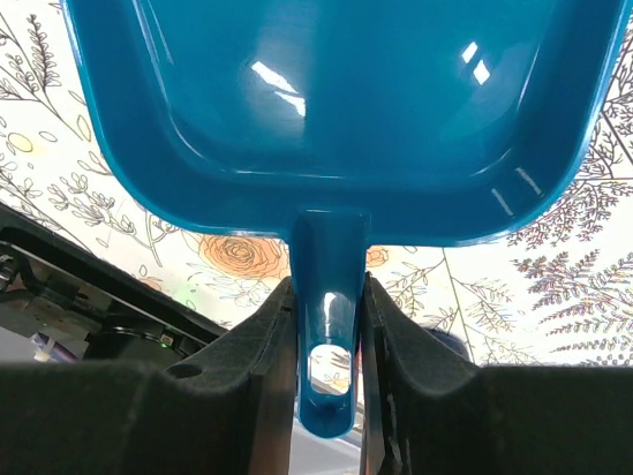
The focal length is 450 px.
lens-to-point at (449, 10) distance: 4 inches
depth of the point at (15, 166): 7 inches
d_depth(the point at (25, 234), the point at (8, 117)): 2 inches
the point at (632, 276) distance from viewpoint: 7 inches
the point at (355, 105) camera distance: 5 inches
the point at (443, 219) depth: 5 inches
